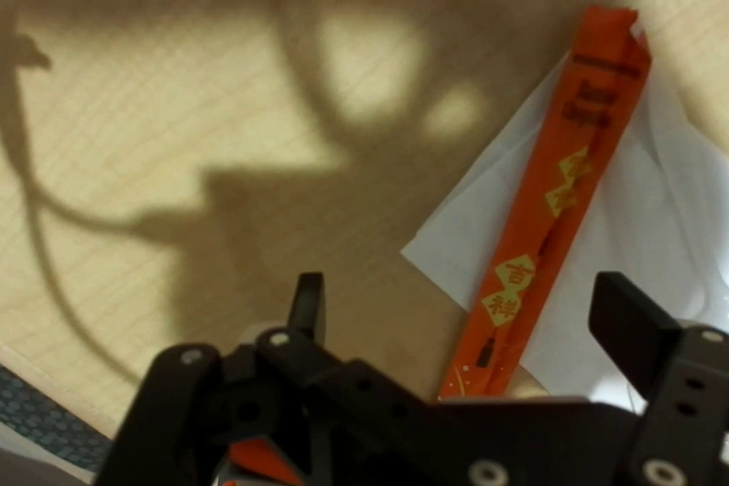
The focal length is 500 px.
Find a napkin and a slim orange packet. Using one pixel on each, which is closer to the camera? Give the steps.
Napkin: pixel (688, 227), depth ≈ 18.8 cm
Slim orange packet: pixel (598, 92), depth ≈ 16.0 cm
Depths: 16.0 < 18.8
Closer to the camera: slim orange packet
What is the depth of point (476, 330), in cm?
20.2
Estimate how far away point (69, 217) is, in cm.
19.5
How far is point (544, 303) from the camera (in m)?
0.205
